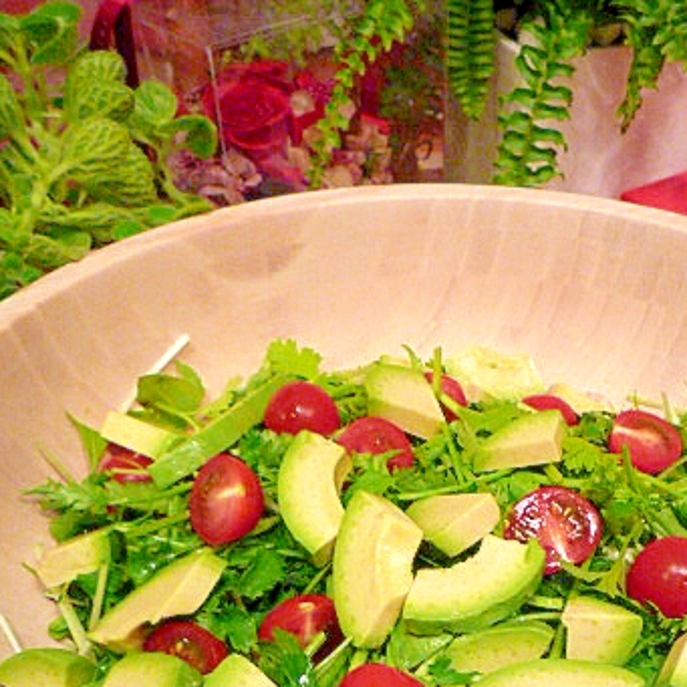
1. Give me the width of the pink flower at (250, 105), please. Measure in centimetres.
4.1
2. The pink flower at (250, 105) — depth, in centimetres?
68.7
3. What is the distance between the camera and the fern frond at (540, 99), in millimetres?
619
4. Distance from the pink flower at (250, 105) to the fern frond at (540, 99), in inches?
5.7
